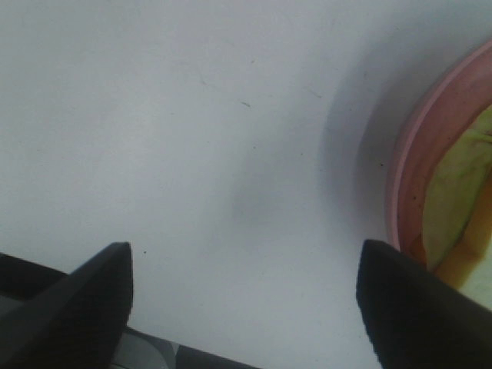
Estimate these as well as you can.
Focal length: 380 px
[request] From the TCP, which is closer: the round pink plate @ <402, 166> or the pale yellowish sandwich @ <453, 192>?
[reply] the round pink plate
